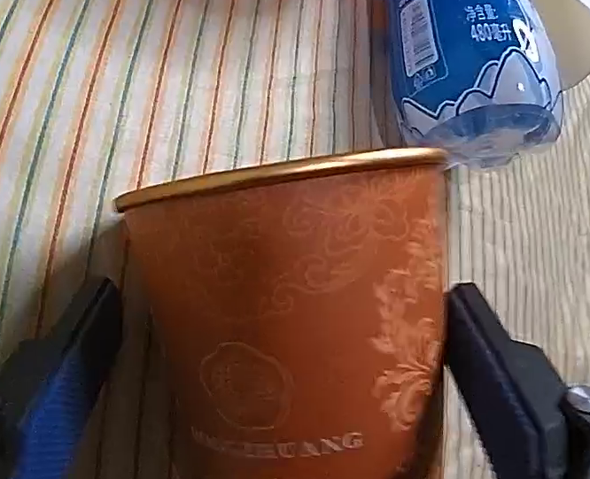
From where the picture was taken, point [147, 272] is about 101 mm away.
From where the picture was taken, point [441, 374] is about 106 mm away.
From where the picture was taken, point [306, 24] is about 188 mm away.
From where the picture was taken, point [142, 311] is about 129 mm away.
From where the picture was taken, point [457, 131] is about 178 mm away.
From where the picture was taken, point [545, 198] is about 290 mm away.
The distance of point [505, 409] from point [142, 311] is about 85 mm.
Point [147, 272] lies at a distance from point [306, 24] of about 125 mm.
